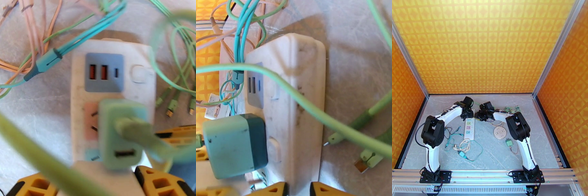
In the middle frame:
Question: the 3d offset from hand to the pale green block-shaped plug seen at (234, 149) in hand frame
Answer in millimetres. Answer in a sentence.
Answer: To touch the pale green block-shaped plug seen at (234, 149), the robot must shift its gripper 46 millimeters to the left, 21 millimeters up and 9 millimeters forward.

Question: In a straight line, how far is the white plastic power strip seen at (294, 85) from the fingertips? Answer in millimetres. Answer in a sentence.
Answer: The Euclidean distance from the gripper fingertips to the white plastic power strip seen at (294, 85) is 65 millimeters.

